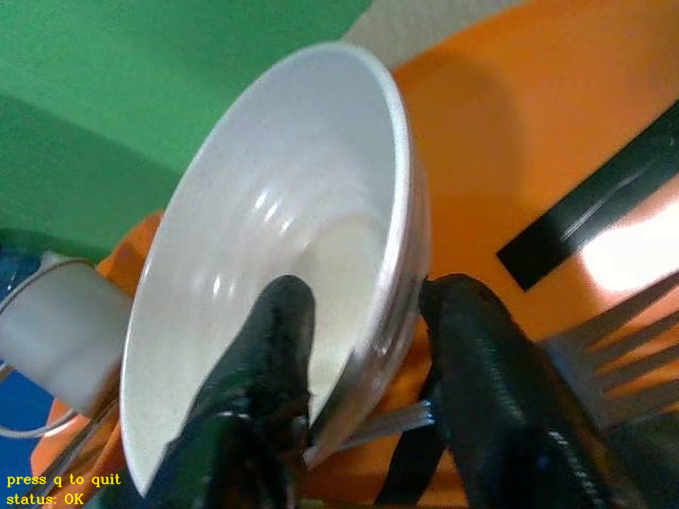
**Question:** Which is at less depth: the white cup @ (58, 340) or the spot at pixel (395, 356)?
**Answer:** The white cup @ (58, 340) and the spot at pixel (395, 356) differ in depth, and the closer of them is the spot at pixel (395, 356).

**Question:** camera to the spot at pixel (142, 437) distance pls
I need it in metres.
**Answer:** The camera sees the spot at pixel (142, 437) at a depth of 0.164 metres.

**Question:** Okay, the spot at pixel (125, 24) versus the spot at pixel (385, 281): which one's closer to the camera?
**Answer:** Measured from the camera, the closer of the spot at pixel (125, 24) and the spot at pixel (385, 281) is the spot at pixel (385, 281).

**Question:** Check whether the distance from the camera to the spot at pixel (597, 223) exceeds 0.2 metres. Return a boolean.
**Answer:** false

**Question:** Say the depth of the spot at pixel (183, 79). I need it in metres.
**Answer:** The z-distance from the camera to the spot at pixel (183, 79) is 0.306 metres.

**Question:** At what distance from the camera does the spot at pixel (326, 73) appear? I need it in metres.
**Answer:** Measured from the camera, the spot at pixel (326, 73) is 0.142 metres away.

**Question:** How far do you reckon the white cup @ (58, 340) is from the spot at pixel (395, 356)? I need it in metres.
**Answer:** Straight-line distance, the white cup @ (58, 340) to the spot at pixel (395, 356): 0.245 metres.

